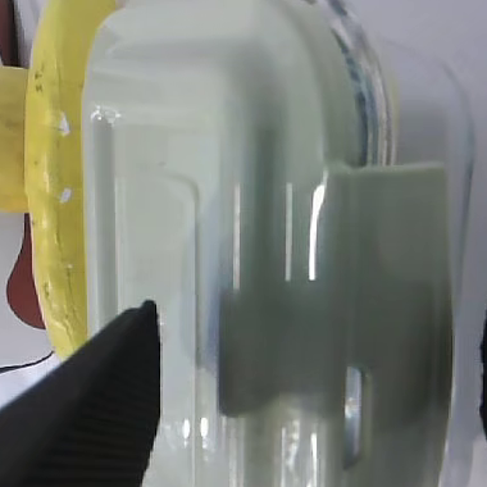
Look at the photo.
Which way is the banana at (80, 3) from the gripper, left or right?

left

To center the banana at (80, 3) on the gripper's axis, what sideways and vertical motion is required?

left: 8.9 centimeters, up: 4.4 centimeters

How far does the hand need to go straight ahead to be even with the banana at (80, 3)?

about 16.1 centimeters

